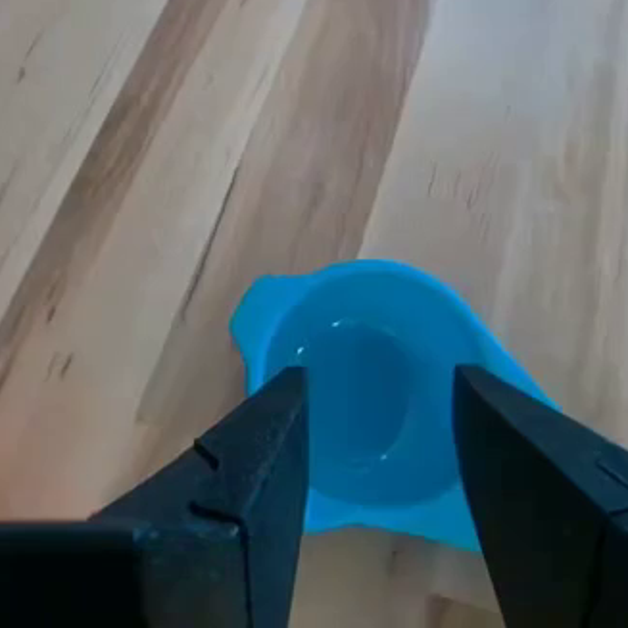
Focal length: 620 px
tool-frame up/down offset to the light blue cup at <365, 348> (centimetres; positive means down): 2.1
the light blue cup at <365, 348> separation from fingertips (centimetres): 6.2
